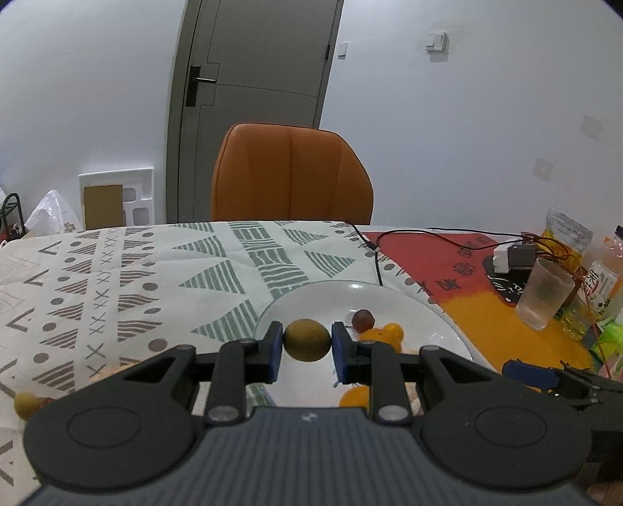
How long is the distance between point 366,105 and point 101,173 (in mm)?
1413

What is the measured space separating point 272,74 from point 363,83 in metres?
0.519

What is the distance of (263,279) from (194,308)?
0.097 meters

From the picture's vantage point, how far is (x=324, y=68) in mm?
1448

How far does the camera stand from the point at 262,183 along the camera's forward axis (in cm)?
70.1

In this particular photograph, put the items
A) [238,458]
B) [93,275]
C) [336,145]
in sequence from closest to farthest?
[238,458] < [93,275] < [336,145]

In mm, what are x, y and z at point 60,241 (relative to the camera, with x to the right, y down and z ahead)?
(-396, -30, 332)

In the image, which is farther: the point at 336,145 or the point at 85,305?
the point at 336,145

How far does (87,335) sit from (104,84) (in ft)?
4.951

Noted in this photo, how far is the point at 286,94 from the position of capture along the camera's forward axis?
4.778 ft

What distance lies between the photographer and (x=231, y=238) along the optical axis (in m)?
0.428

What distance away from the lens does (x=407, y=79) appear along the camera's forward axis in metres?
0.965

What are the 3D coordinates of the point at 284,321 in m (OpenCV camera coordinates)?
(-0.022, 0.056, 0.258)

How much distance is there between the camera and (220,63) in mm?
1217

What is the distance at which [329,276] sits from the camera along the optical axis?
15.12 inches

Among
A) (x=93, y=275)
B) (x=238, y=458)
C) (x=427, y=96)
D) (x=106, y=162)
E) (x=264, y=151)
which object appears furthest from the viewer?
(x=106, y=162)

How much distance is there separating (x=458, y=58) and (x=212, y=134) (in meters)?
1.250

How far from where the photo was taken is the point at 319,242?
464 millimetres

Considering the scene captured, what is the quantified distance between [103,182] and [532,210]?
185.7 centimetres

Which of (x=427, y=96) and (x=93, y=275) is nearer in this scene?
(x=93, y=275)

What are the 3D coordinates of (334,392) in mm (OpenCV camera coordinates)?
(21, 112, 227)

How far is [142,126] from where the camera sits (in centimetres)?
122.0

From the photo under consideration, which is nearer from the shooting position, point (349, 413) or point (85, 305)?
point (349, 413)
